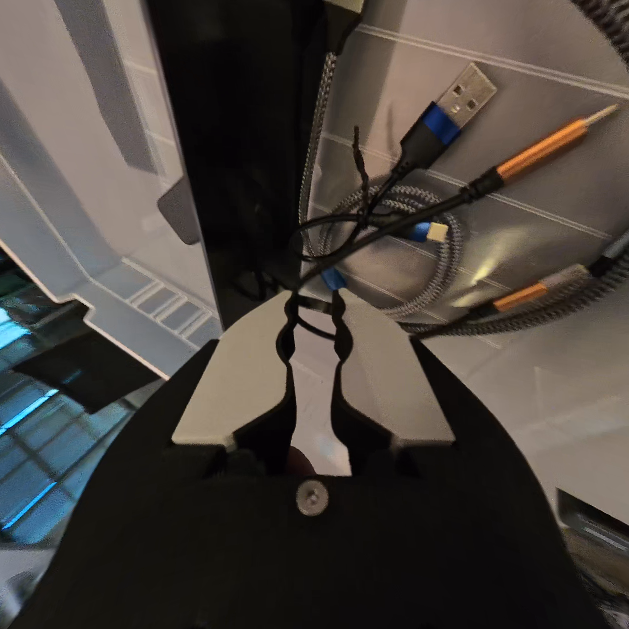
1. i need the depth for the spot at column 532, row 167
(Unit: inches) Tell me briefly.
Looks like 3 inches.
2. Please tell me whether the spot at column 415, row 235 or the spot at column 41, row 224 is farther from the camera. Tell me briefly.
The spot at column 41, row 224, by depth.
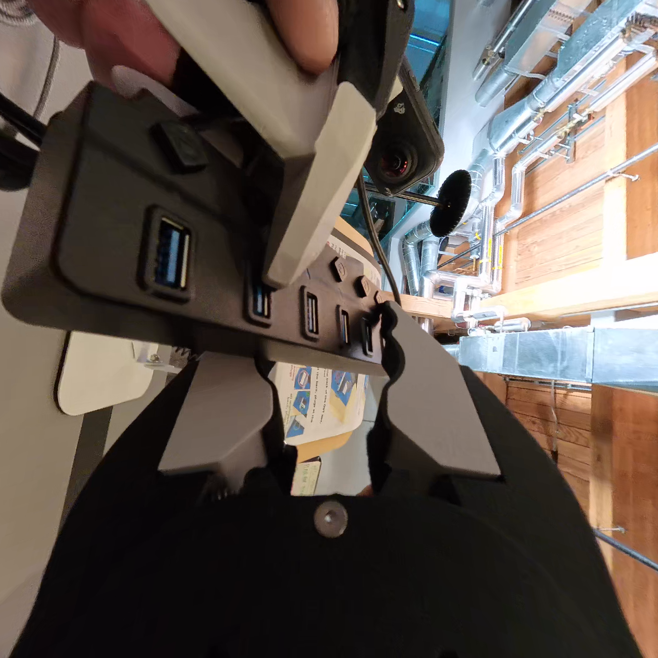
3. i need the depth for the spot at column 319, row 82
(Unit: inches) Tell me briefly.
Looks like 3 inches.
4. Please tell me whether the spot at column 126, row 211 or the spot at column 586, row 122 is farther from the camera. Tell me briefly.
The spot at column 586, row 122, by depth.
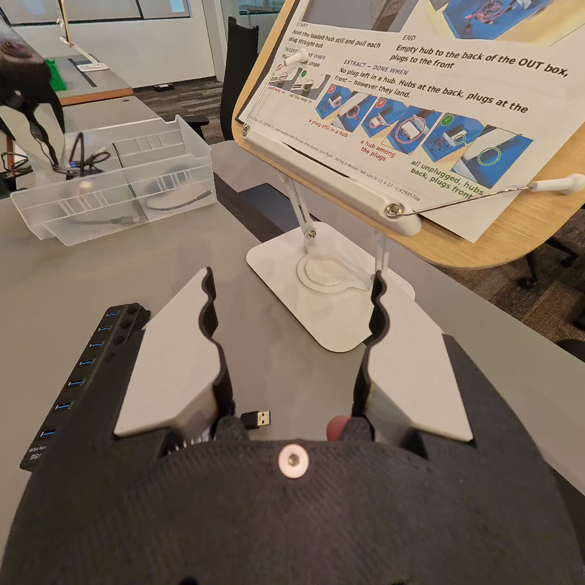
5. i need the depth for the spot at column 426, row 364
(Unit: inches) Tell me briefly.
Looks like 3 inches.
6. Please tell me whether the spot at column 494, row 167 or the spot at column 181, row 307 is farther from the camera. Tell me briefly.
The spot at column 494, row 167, by depth.
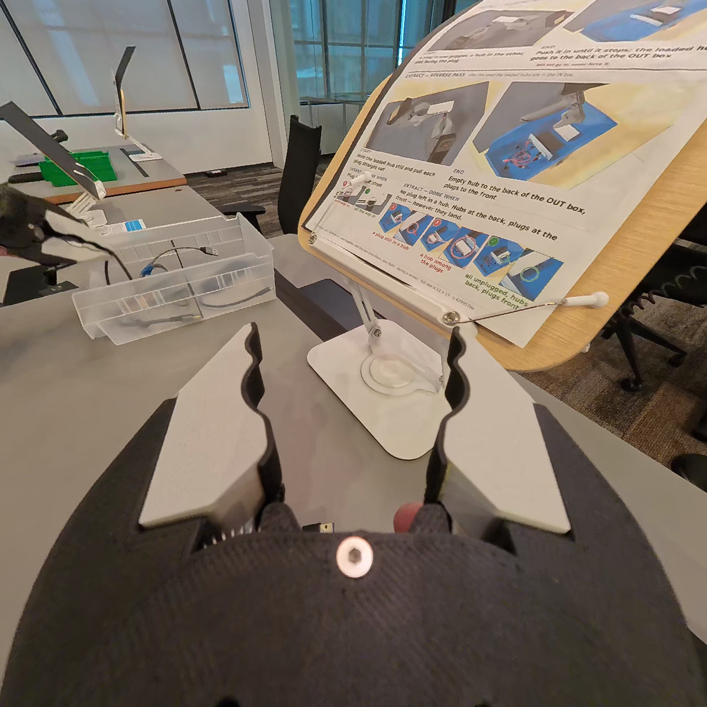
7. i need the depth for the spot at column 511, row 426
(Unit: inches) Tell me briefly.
Looks like 3 inches.
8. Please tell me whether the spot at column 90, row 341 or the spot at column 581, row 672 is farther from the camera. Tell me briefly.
The spot at column 90, row 341, by depth.
